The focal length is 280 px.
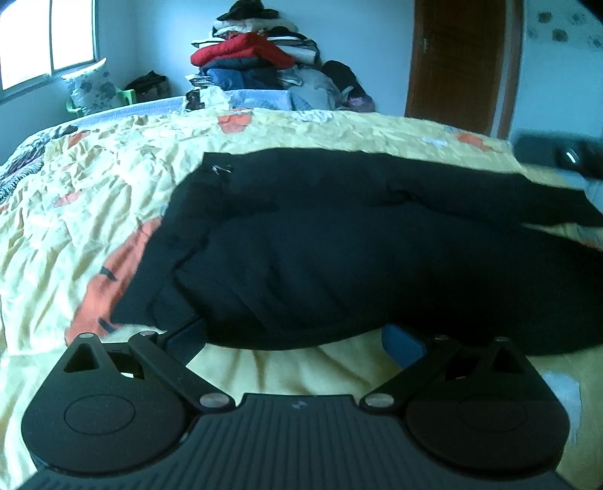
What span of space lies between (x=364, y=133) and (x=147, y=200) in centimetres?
41.1

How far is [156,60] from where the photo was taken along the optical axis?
200.0cm

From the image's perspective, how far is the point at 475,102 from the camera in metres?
1.857

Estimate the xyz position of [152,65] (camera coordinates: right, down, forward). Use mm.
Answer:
(-1457, -1863, 2037)

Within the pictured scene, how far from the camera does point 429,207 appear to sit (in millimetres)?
256

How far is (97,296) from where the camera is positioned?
190 mm

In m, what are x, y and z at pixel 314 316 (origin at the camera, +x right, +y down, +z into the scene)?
(0.010, 0.040, 0.175)

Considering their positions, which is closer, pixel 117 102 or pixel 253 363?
pixel 253 363

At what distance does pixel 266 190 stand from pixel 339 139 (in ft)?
0.808

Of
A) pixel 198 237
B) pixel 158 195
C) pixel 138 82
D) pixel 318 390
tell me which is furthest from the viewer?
pixel 138 82

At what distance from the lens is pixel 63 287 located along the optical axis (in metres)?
0.190

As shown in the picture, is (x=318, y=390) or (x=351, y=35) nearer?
(x=318, y=390)

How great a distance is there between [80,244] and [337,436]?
315 millimetres

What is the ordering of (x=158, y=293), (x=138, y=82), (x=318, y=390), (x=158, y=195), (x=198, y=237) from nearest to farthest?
(x=318, y=390)
(x=158, y=293)
(x=198, y=237)
(x=158, y=195)
(x=138, y=82)

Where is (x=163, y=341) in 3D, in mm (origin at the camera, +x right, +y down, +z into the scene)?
(-54, 35, 98)

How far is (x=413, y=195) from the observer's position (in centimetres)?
26.8

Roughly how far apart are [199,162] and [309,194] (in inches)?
8.47

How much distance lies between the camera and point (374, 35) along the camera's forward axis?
175.5cm

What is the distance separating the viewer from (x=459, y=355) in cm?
7.9

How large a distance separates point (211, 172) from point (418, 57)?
2.332 meters

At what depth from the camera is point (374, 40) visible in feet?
5.857

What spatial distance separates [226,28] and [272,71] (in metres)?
0.585

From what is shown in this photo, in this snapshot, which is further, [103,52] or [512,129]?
[103,52]
